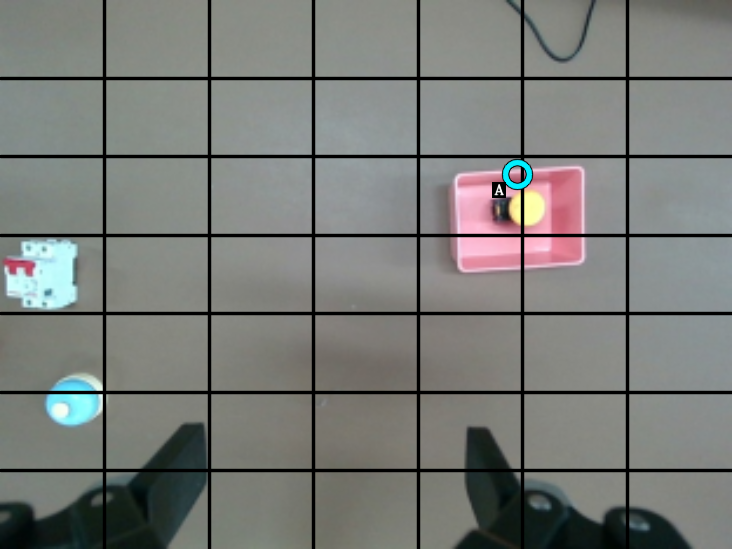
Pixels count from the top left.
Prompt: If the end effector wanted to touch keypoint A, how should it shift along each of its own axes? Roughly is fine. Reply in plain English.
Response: 185 mm to the right, 136 mm up and 359 mm forward to reach keypoint A.

